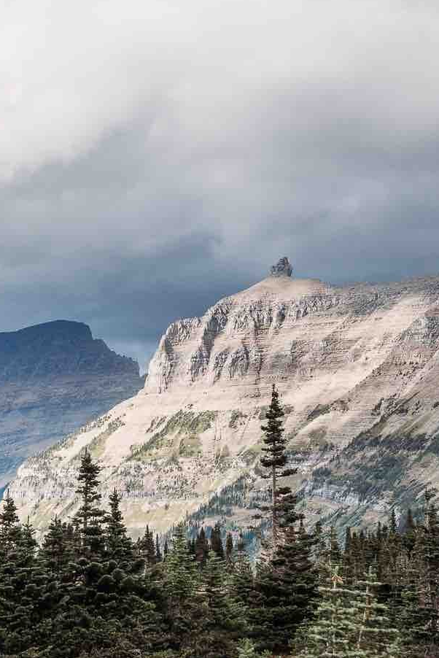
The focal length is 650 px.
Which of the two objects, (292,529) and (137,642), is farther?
(292,529)

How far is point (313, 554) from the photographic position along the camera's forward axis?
40101 millimetres

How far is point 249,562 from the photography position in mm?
66460

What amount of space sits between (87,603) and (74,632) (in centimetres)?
182

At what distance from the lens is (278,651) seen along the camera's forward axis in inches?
1311

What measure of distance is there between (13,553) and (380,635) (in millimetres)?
15701

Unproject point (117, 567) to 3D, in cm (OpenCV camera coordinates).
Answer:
(-462, 1099, 2844)

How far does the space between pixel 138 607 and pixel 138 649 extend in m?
2.13

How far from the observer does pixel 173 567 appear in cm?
3339

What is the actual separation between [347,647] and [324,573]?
25.5 metres

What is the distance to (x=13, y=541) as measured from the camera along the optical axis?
2772 centimetres

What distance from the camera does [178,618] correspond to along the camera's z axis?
3037cm

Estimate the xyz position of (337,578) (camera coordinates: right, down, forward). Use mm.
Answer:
(2205, 4743, 11792)

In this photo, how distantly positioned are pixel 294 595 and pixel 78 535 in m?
12.7

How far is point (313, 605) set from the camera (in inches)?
1354

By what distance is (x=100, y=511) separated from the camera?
29816 millimetres

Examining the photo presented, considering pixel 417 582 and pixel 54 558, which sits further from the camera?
pixel 417 582

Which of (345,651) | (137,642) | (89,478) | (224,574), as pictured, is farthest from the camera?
(224,574)

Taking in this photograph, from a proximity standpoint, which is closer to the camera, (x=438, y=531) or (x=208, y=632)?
(x=208, y=632)

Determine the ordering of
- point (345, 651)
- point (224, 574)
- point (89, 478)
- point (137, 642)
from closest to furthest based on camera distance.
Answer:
point (345, 651) < point (137, 642) < point (89, 478) < point (224, 574)

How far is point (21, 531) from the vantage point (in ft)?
93.1

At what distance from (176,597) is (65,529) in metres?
6.54

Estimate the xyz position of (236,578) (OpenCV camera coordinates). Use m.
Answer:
(1.07, 15.79, 39.14)
